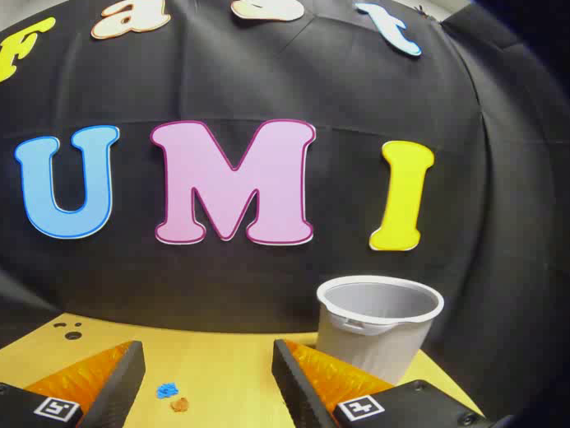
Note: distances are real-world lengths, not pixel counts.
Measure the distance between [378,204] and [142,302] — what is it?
0.681 metres

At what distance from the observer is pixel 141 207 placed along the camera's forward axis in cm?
55.0

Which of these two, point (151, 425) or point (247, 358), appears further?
point (247, 358)

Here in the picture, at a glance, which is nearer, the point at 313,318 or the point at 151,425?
the point at 151,425

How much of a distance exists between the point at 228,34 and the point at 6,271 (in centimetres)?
102.7

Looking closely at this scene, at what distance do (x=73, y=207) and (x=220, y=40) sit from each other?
62.8cm

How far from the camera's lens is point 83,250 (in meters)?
0.535

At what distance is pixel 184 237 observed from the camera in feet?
1.898

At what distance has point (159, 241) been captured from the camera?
0.571 meters

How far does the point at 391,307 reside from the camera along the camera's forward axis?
0.476 m

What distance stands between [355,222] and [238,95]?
1.424ft

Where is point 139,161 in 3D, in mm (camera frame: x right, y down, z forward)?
(-330, -146, 534)

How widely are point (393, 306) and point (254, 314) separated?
1.184ft

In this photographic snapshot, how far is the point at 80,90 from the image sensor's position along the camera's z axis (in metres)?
0.461

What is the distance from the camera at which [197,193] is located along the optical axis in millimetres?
569

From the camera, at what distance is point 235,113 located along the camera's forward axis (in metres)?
0.555

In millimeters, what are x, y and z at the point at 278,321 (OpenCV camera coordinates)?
(-3, 325, 660)

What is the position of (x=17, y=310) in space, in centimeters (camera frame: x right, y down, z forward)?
(-81.2, 34.9, 44.4)

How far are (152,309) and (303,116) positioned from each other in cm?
68.1

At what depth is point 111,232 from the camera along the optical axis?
1.788ft
